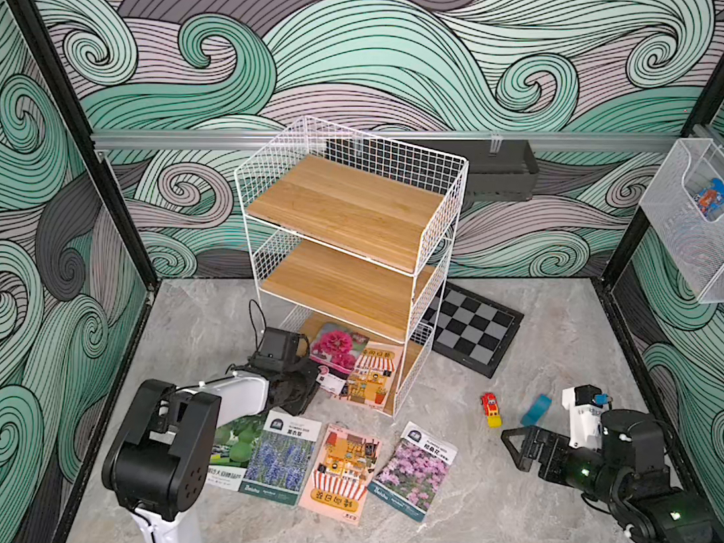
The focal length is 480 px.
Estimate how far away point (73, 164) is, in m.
0.962
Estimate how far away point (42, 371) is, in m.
0.858
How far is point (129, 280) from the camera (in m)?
1.183
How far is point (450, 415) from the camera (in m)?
0.993
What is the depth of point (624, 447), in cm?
57.2
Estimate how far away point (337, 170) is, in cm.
84.2
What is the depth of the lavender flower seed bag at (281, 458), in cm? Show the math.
Edge pixels: (251, 450), (311, 466)
Actual size: about 12.2 cm
Size in the image = sqrt((311 - 251)^2 + (466 - 450)^2) = 62 px
Depth = focal length * actual size / size in the image = 480 * 12.2 / 62 = 94.5 cm
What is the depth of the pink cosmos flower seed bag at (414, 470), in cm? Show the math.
Edge pixels: (386, 455), (443, 486)
Actual size: about 11.8 cm
Size in the image = sqrt((443 - 386)^2 + (486 - 455)^2) = 65 px
Depth = focal length * actual size / size in the image = 480 * 11.8 / 65 = 87.1 cm
